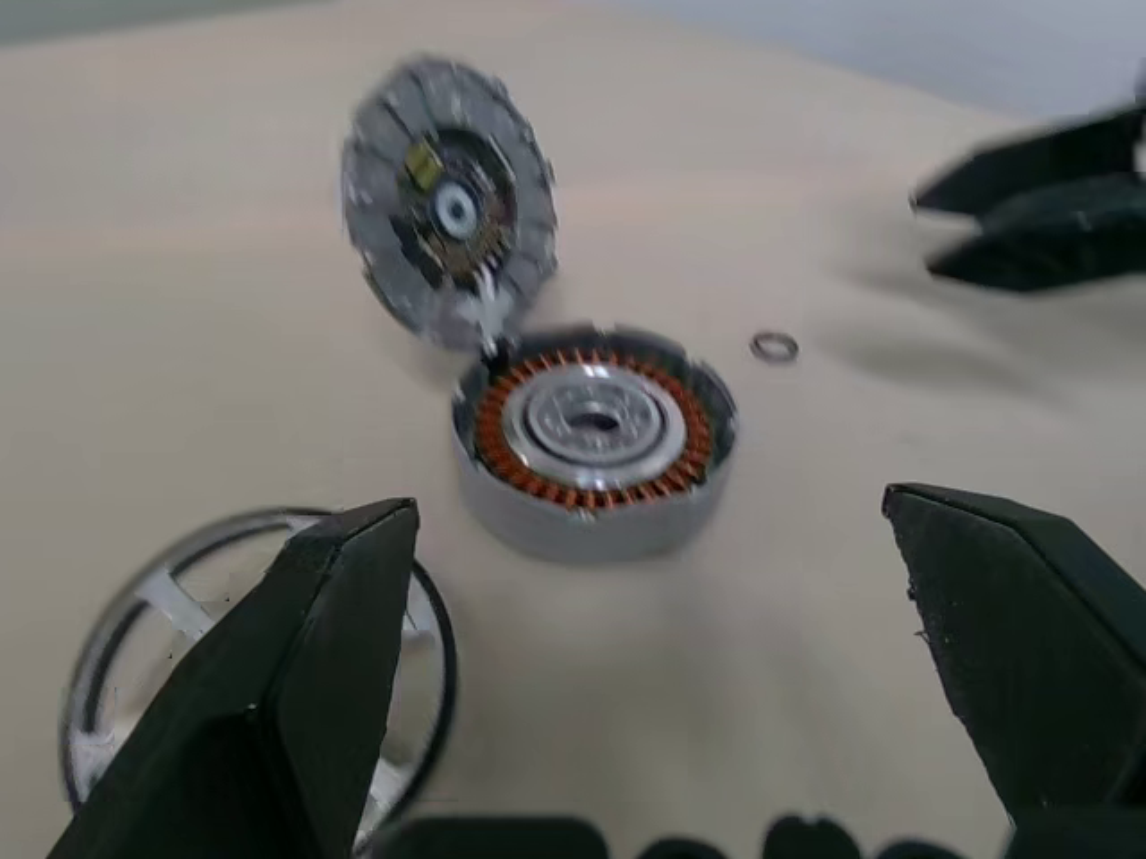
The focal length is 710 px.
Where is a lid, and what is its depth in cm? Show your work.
Pixel: (448, 178)
Edge pixels: (449, 61), (449, 348)
Apparent span = 348 - 61 = 287 px
True span ≈ 8.9 cm
Depth = focal length * true span / apparent span = 710 * 8.9 / 287 = 22.0 cm
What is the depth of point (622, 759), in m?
0.169
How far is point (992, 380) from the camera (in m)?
0.290
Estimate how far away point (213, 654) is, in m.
0.065
